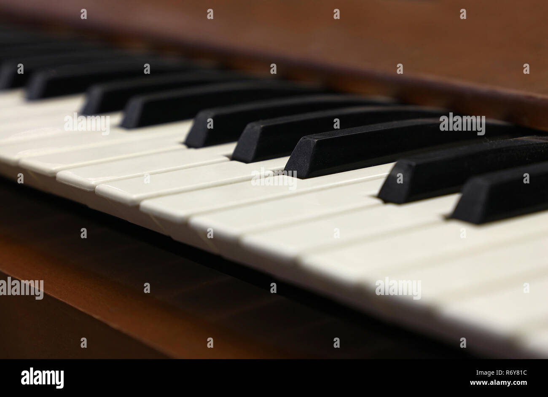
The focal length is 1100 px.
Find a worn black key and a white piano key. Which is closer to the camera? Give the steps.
Worn black key: at (382, 144), depth ≈ 35.8 cm
White piano key: at (242, 197), depth ≈ 31.6 cm
Comparison: 31.6 < 35.8
Closer: white piano key
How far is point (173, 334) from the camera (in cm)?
30.7
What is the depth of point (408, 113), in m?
0.39
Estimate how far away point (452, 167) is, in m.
0.32
